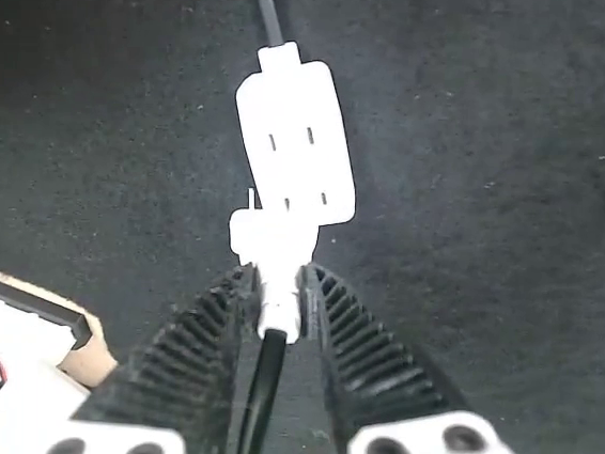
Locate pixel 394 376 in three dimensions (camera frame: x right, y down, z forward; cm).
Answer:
(1.7, 2.8, 9.1)

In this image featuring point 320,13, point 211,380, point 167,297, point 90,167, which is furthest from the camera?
point 167,297

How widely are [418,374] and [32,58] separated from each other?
0.492 feet

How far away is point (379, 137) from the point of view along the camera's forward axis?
15.9 centimetres

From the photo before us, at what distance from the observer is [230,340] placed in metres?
0.103

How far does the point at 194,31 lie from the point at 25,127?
71 mm

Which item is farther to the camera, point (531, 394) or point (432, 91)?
point (531, 394)

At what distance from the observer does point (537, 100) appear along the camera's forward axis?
14.8 cm

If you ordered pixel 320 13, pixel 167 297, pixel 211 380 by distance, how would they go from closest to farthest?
pixel 211 380 → pixel 320 13 → pixel 167 297

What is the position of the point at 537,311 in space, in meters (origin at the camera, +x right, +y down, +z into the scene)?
(0.091, 0.033, 0.190)

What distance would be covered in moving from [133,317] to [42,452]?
0.466 ft

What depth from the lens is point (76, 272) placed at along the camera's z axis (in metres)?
0.200

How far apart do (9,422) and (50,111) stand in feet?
0.447

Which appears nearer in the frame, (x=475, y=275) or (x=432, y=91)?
(x=432, y=91)

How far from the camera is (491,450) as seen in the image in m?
0.074

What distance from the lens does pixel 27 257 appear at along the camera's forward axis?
7.82 inches

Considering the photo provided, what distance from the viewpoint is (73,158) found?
0.568 ft

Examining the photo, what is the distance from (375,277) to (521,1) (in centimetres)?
10.3

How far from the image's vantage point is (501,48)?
0.141 meters

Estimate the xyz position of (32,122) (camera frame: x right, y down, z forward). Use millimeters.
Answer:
(-93, -36, 167)

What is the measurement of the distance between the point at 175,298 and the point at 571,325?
0.159 meters

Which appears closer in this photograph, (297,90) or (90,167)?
(297,90)

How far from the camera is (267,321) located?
0.404 feet
